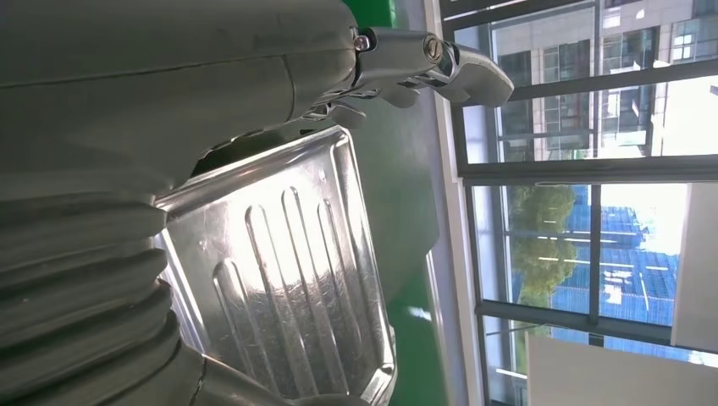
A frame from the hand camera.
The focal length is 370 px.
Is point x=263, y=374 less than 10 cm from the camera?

no

